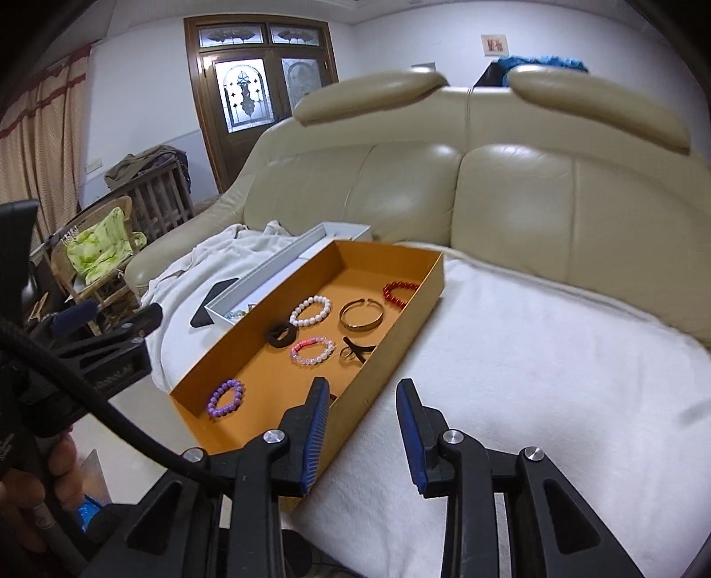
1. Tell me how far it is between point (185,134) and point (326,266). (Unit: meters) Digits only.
2.707
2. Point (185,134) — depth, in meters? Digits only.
1.831
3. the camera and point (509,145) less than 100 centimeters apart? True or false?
True
